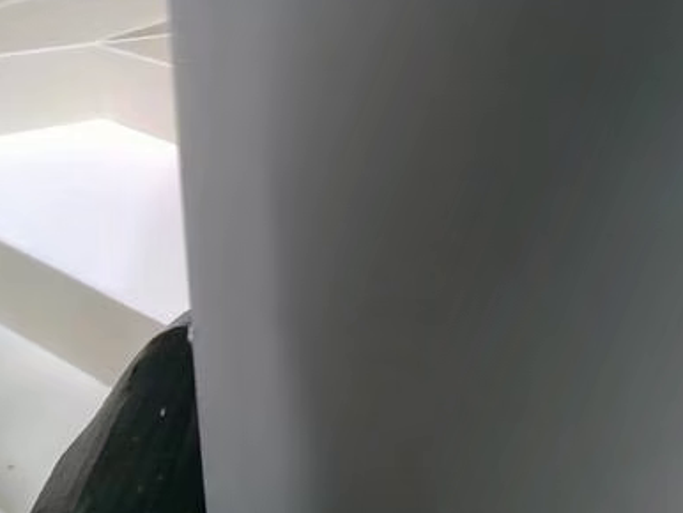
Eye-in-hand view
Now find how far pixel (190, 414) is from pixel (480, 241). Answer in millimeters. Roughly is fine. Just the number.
30

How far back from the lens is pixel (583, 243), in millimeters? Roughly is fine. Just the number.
51

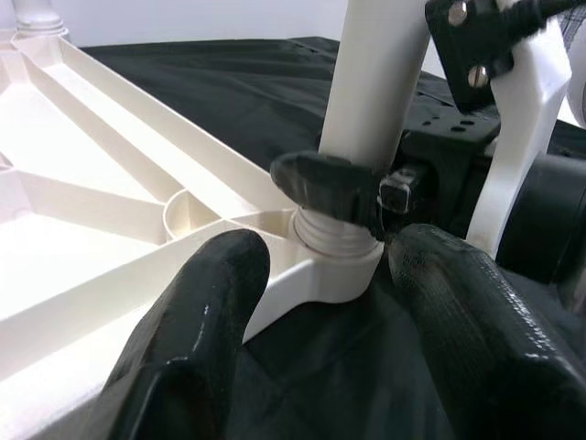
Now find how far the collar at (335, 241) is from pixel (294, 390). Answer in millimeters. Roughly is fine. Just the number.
66

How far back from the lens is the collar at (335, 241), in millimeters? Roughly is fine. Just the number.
172

